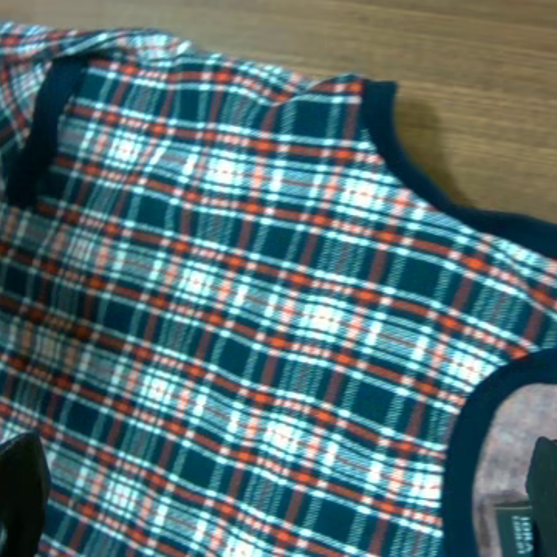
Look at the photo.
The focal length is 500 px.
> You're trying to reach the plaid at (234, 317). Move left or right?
Confirmed: left.
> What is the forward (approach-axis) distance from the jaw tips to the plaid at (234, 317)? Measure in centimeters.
It's 19.8 centimeters.
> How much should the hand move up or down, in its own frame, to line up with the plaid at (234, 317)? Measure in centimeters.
Move 8.0 centimeters down.
